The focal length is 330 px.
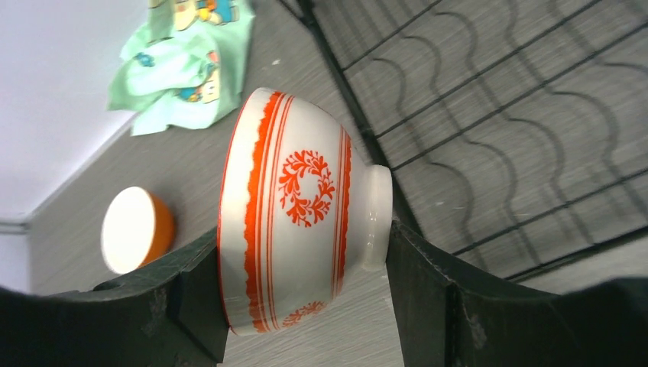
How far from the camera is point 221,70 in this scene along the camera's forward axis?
44.1 centimetres

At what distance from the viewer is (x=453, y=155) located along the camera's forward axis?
0.992 feet

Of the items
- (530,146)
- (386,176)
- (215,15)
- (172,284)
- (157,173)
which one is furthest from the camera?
(157,173)

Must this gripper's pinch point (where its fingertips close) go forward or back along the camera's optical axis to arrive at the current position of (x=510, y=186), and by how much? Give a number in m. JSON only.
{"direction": "forward", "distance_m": 0.126}

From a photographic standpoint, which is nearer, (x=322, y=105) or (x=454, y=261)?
(x=454, y=261)

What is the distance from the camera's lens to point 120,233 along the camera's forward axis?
1.506 feet

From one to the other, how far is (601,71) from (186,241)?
0.48m

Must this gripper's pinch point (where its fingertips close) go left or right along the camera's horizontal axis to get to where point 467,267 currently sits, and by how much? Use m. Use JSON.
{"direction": "right", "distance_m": 0.044}

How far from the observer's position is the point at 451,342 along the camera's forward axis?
0.249 feet

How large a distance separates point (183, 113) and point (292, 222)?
1.498 ft

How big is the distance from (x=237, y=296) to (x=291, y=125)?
61 mm

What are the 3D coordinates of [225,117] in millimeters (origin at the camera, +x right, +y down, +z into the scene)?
(-135, -100, 470)

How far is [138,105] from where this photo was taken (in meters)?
0.55

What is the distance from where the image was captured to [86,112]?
57.2cm

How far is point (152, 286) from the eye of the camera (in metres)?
0.07

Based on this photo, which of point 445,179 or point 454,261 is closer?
point 454,261

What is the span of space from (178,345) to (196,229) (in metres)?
0.40

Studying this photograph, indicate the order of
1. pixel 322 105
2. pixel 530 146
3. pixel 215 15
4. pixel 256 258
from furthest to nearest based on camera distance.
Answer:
pixel 215 15
pixel 322 105
pixel 530 146
pixel 256 258

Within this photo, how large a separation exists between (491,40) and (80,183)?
0.73 metres

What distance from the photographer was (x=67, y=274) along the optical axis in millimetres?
616

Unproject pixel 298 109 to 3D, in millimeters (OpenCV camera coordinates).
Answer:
(-8, -29, 122)

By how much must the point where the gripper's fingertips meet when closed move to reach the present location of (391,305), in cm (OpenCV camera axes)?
(7.0, 9.2, 15.8)

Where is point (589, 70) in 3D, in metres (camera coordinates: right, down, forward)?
(0.214, -0.093, 0.260)

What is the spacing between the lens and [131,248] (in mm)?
440

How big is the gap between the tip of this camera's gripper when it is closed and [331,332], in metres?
0.22

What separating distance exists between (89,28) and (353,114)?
1.302 ft

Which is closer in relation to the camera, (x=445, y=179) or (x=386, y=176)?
(x=386, y=176)
